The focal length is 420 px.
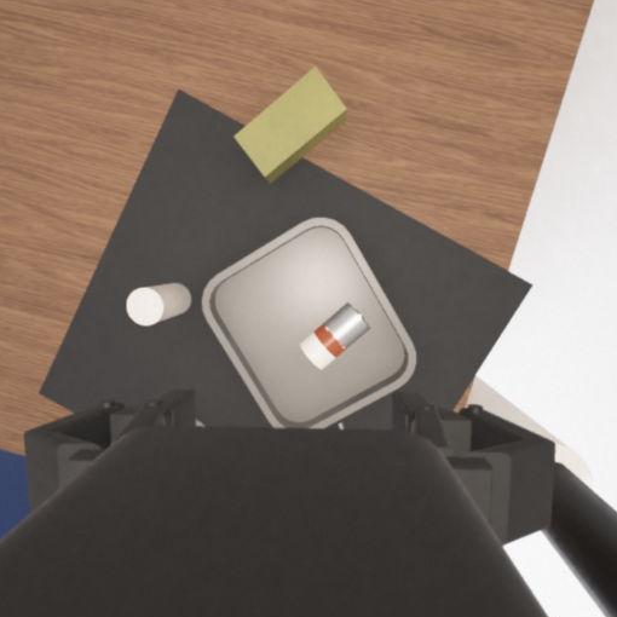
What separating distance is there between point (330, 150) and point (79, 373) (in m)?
0.34

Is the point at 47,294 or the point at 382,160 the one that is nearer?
the point at 382,160

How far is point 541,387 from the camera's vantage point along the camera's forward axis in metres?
1.08

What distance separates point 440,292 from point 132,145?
33.3 centimetres

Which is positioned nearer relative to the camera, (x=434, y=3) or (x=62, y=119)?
(x=434, y=3)

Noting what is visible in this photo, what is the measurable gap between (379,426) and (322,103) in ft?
1.01

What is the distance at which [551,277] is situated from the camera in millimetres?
1052

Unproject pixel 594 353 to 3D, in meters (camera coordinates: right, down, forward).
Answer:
(0.719, 0.115, 1.069)

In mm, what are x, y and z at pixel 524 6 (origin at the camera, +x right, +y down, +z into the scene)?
(191, -266, 379)

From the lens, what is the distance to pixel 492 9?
38.1 cm

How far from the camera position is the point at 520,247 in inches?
41.21

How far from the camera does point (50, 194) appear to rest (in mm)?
417

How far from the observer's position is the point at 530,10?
380 mm

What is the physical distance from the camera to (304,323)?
0.42 meters

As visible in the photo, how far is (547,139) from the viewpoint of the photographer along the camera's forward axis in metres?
0.39

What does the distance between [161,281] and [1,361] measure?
0.652ft

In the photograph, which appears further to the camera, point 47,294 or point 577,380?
point 577,380

